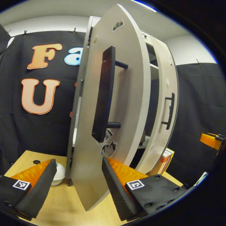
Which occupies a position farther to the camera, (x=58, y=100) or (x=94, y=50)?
(x=58, y=100)

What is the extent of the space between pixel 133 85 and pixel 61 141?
0.80m

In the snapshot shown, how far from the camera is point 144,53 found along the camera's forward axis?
0.12 metres

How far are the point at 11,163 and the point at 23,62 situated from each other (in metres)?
1.10

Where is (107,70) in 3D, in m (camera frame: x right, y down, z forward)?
(-0.004, -0.071, 0.138)

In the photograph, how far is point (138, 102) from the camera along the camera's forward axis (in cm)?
12.5

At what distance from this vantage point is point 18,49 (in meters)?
0.43

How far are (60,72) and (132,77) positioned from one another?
2.336 feet

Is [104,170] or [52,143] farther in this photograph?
[52,143]

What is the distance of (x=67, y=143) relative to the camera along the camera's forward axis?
75.2 cm

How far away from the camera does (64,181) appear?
410 millimetres

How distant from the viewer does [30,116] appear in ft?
1.91

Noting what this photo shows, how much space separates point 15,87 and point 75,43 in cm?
71.4

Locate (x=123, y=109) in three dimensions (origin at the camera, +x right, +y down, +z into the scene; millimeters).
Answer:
(16, -6, 150)

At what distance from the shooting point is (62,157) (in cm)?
67.2

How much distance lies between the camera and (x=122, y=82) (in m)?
0.15

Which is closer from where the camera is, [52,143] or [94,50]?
[94,50]
